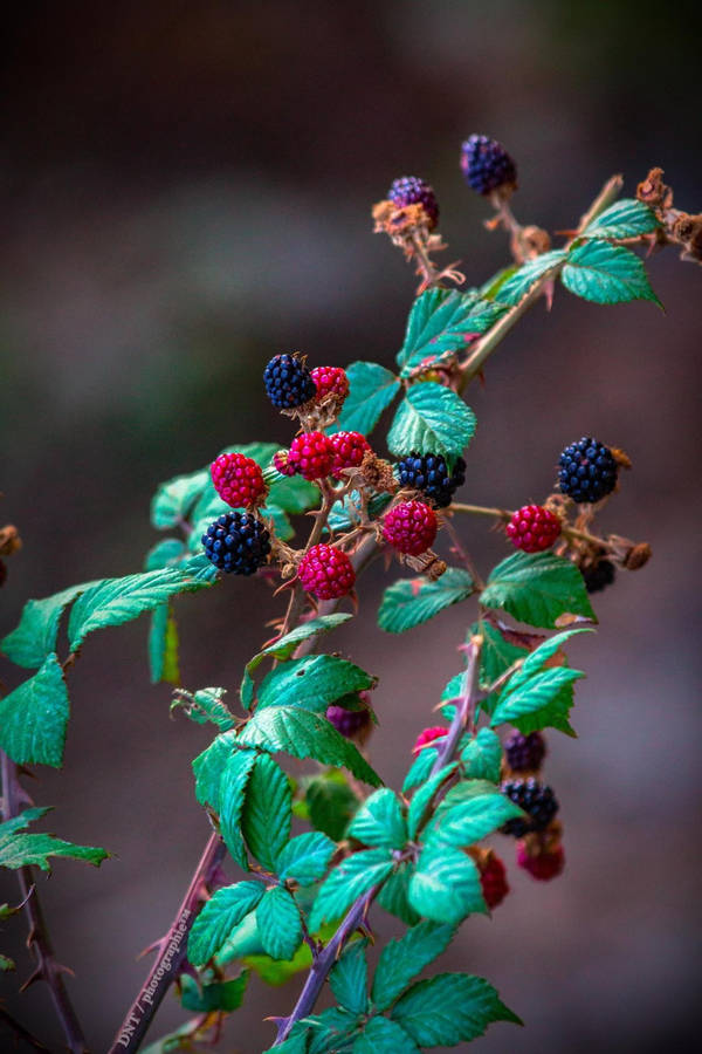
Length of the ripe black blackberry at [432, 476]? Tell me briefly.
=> 1.6 centimetres.
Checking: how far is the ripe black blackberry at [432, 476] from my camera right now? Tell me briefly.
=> 34.3 centimetres.
